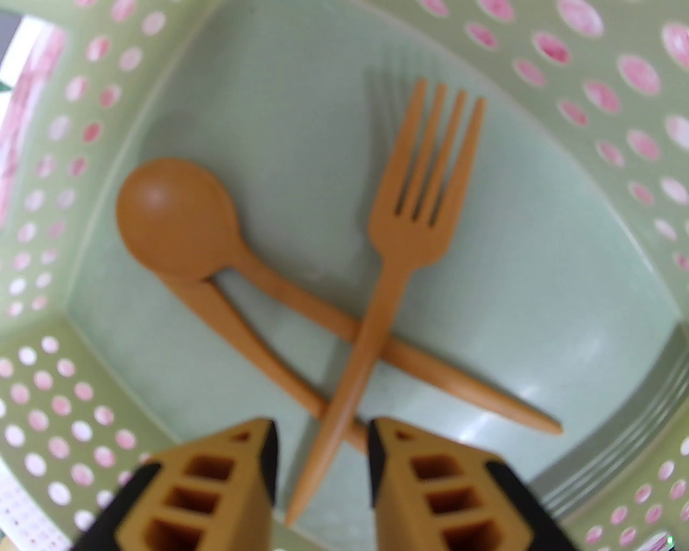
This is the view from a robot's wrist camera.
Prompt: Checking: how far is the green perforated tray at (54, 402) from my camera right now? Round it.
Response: Approximately 11 centimeters.

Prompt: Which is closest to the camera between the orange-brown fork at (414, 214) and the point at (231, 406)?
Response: The orange-brown fork at (414, 214).

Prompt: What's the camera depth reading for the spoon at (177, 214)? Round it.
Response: Approximately 10 centimeters.

